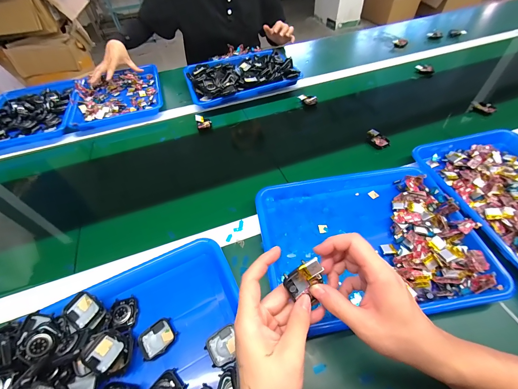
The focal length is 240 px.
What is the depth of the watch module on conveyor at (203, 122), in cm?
65.2
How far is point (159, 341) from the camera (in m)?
0.319
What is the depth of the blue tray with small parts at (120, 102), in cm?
75.6
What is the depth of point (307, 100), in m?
0.690
